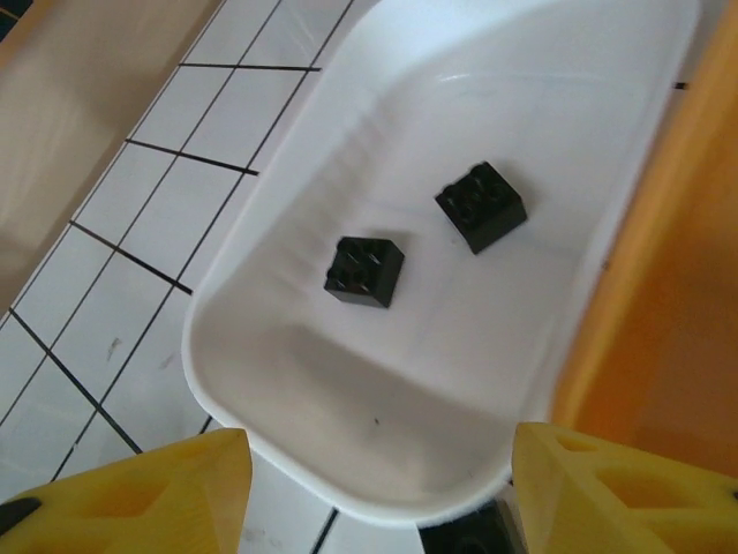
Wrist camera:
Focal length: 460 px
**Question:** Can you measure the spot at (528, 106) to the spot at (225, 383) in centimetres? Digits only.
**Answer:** 21.1

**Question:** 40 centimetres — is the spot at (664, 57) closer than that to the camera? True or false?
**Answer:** true

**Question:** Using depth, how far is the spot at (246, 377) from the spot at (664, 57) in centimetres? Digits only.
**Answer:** 21.0

